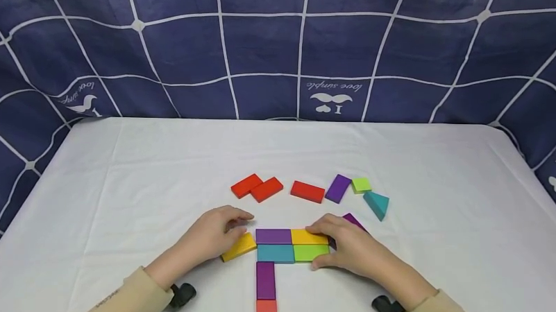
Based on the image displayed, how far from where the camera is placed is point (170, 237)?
0.56 metres

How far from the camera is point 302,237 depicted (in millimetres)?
567

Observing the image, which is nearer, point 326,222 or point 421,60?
point 326,222

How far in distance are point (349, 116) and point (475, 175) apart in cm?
27.7

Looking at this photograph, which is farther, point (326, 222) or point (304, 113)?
point (304, 113)

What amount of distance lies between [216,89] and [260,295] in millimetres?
451

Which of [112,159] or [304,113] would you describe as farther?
[304,113]

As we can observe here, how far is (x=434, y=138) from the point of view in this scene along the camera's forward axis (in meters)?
0.76

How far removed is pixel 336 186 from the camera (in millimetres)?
643

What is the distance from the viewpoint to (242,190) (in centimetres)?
62.8

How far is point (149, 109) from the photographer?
29.48 inches

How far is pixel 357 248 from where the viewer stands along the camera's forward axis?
0.48 meters

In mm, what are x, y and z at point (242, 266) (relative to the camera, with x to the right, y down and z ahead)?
(-59, 198, 537)

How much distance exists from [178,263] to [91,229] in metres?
0.25

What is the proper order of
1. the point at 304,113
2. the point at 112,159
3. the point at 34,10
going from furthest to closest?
the point at 304,113 > the point at 112,159 > the point at 34,10

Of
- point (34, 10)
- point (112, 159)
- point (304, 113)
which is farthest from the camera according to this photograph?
point (304, 113)

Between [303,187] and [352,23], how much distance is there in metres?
0.35

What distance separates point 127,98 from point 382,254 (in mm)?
636

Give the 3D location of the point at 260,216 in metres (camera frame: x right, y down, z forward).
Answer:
(-0.033, 0.121, 0.595)

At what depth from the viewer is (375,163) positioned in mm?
696

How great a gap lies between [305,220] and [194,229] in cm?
20.6

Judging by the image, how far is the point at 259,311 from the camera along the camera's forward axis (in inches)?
19.55

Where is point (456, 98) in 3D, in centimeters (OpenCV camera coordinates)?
(37.2, -13.7, 70.7)
